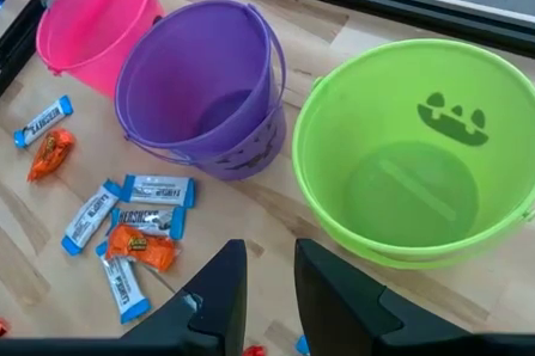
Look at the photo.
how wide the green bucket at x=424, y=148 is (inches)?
I'd estimate 5.7 inches.
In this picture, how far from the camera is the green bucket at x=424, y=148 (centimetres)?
33.9 centimetres.
